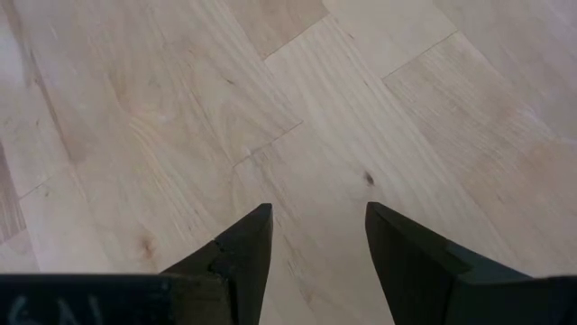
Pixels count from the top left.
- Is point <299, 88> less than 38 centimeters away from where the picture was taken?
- Yes
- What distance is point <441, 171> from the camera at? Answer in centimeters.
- About 14.1 centimeters
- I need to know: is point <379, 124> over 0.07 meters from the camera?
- Yes
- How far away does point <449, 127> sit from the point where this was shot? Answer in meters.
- About 0.144 meters
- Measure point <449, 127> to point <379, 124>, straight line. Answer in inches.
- About 1.3 inches
